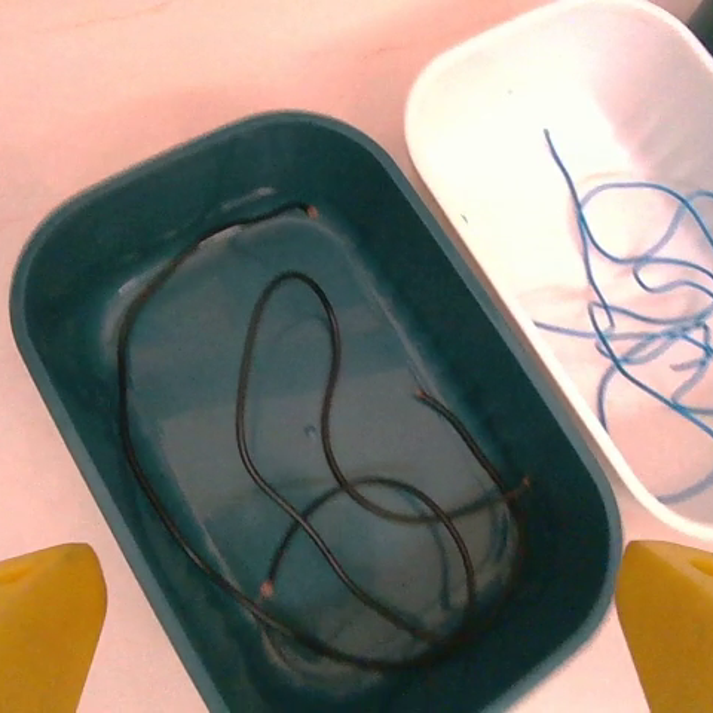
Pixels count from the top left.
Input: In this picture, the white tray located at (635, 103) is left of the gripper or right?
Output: Right.
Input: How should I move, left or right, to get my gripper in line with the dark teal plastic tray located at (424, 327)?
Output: Right.
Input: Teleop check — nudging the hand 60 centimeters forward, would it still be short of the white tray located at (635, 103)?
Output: No.
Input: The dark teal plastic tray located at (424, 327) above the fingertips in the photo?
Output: Yes.
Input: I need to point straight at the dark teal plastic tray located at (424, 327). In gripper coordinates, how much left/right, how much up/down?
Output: Right: 3.3 centimeters; down: 3.8 centimeters.
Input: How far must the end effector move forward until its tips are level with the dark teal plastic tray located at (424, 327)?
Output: About 19.2 centimeters.
